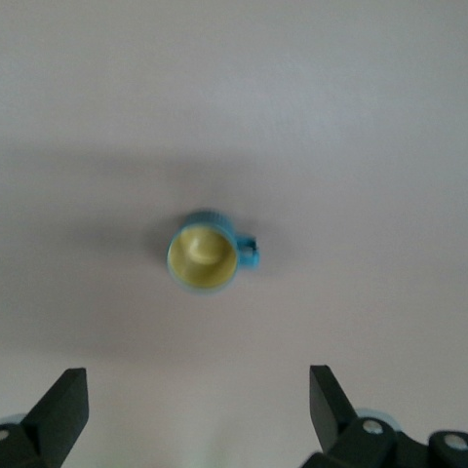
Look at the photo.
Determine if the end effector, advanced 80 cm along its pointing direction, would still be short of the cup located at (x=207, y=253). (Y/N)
N
